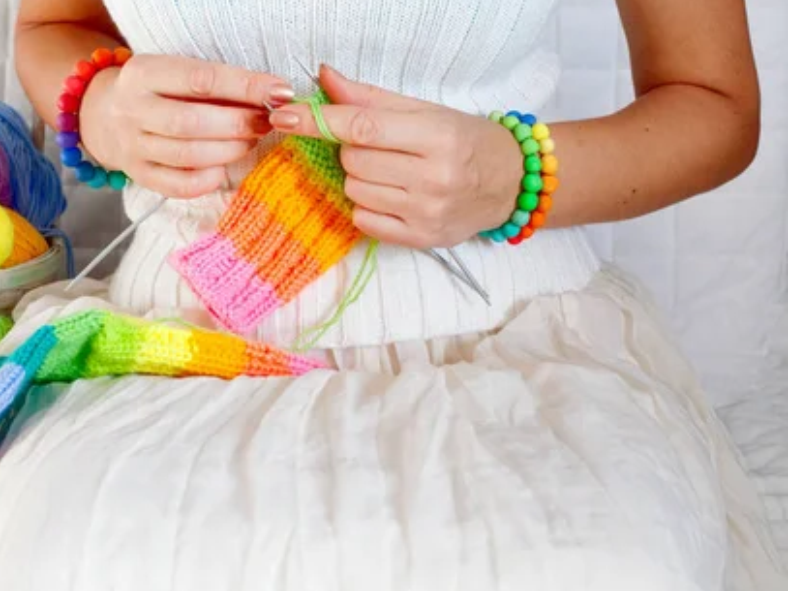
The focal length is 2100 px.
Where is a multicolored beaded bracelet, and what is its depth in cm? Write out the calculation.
Location: (70, 119)
Edges: (82, 181), (97, 49)
Size in the image = √((97 - 82)² + (181 - 49)²) = 133 px
Physical size ≈ 7.1 cm
Depth = focal length · physical size / size in the image = 2100 · 7.1 / 133 = 112.1 cm
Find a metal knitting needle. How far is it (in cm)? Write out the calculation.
Location: (434, 254)
Edges: (293, 55), (486, 305)
Size in the image = √((486 - 293)² + (305 - 55)²) = 316 px
Physical size ≈ 16.2 cm
Depth = focal length · physical size / size in the image = 2100 · 16.2 / 316 = 107.7 cm
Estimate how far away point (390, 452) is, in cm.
94.1
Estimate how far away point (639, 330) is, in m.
1.111
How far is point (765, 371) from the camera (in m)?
1.387
